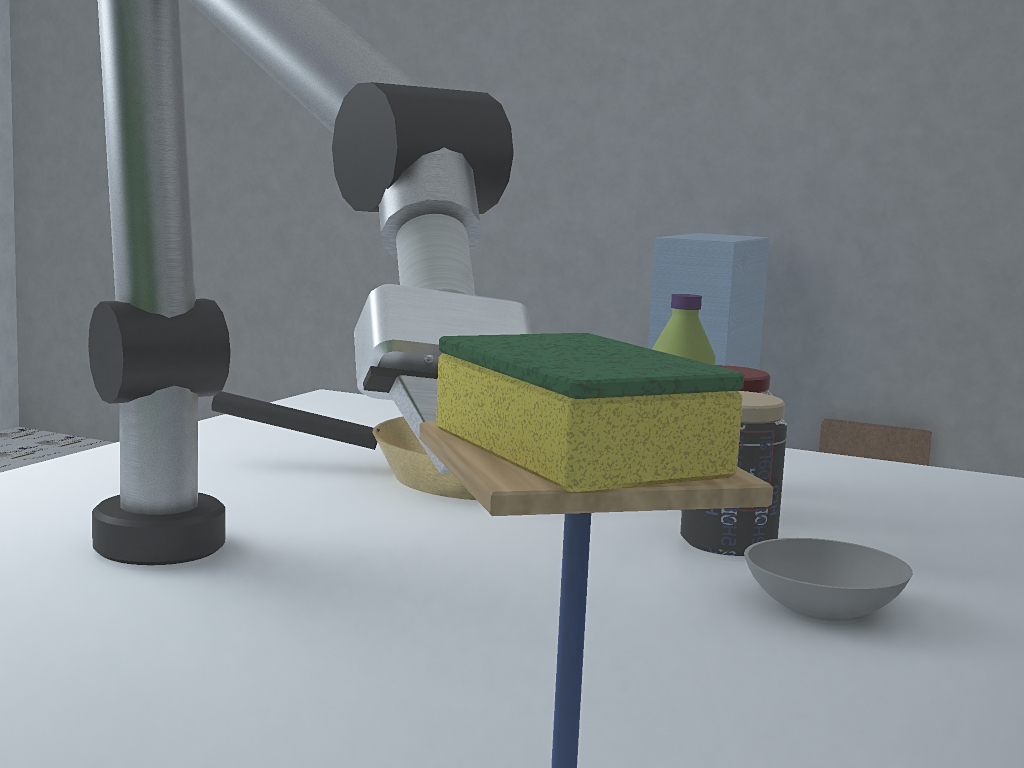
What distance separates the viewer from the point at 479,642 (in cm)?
82.7

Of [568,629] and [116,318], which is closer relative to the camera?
[568,629]

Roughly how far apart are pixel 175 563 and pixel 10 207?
14.044 ft

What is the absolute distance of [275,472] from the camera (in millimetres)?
1257

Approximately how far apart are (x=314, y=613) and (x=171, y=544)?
0.506 ft

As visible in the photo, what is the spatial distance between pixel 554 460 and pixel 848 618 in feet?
1.86

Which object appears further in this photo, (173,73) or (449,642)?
(173,73)

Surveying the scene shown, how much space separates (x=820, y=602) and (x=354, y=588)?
33.8 centimetres

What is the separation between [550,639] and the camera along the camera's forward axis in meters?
0.84

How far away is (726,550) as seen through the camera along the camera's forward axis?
1.04m

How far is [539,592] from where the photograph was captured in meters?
0.93

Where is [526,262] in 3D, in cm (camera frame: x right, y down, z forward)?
(4.6, -38.8, 395.8)

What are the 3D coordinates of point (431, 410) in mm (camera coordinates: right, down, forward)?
(-42, 14, 654)

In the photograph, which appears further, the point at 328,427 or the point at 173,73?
the point at 328,427

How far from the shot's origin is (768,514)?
1.04 metres

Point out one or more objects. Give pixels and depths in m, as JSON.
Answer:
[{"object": "bowl", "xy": [827, 571], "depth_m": 0.969}]

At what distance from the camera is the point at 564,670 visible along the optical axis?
467mm

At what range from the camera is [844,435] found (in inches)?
140.31
